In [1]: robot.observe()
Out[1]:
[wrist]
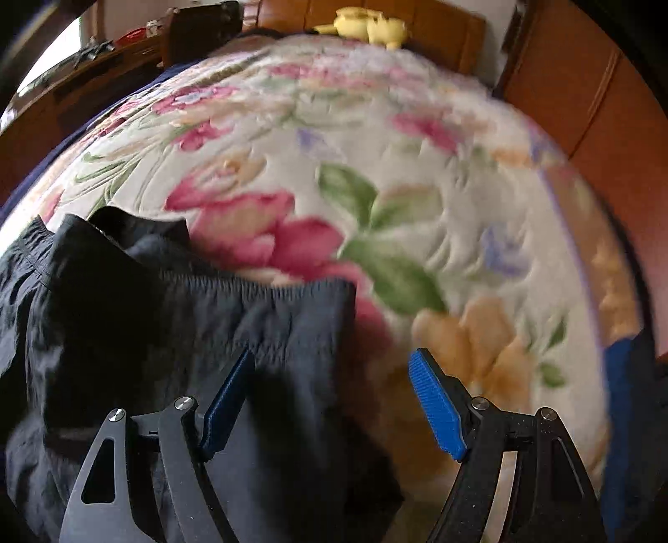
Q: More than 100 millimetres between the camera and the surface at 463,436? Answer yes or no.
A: No
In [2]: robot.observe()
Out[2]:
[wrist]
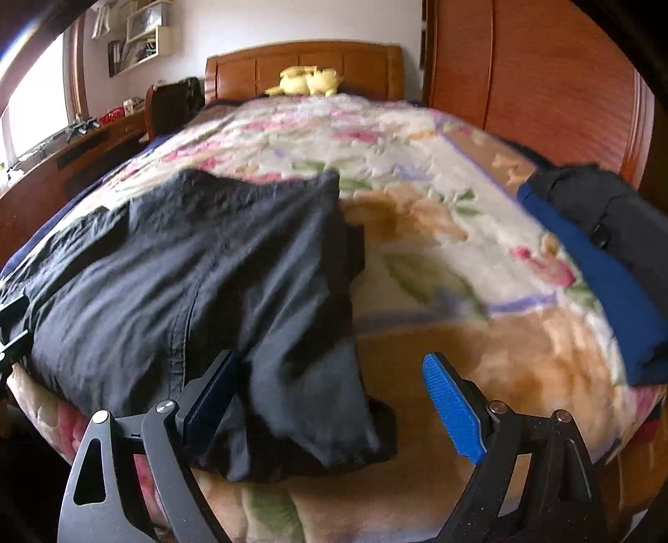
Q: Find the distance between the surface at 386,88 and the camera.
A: 1421 millimetres
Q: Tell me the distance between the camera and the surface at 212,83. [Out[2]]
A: 1344 millimetres
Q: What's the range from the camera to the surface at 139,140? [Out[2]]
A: 1198 millimetres
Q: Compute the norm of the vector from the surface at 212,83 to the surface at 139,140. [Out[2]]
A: 681 millimetres
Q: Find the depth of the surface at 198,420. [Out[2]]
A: 69 millimetres
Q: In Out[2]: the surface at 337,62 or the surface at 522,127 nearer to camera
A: The surface at 522,127
